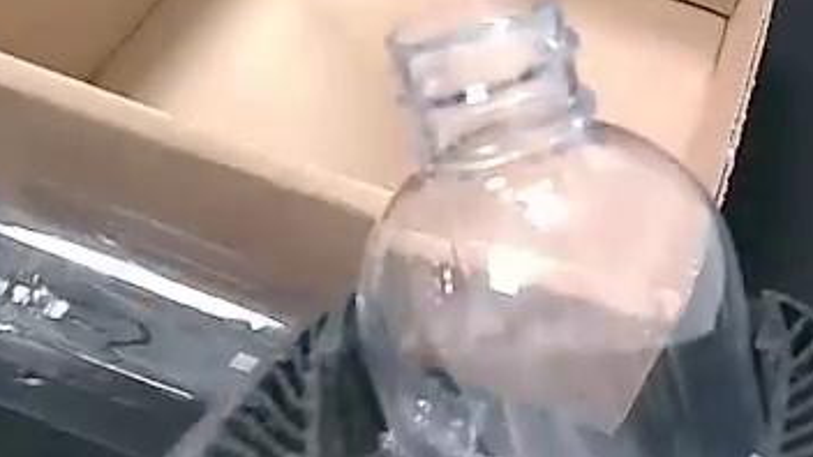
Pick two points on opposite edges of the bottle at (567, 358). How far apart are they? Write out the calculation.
Physical size ≈ 4.2 cm
Endpoints: (377, 385), (748, 334)
Size in the image = √((748 - 377)² + (385 - 334)²) = 374 px
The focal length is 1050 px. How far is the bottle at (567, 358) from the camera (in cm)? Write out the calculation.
Depth = focal length · physical size / size in the image = 1050 · 4.2 / 374 = 11.8 cm
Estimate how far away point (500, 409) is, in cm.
11.0
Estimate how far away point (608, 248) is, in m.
0.109
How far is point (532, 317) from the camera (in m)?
0.108
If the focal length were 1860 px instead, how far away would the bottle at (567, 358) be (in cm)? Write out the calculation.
Depth = focal length · physical size / size in the image = 1860 · 4.2 / 374 = 20.9 cm
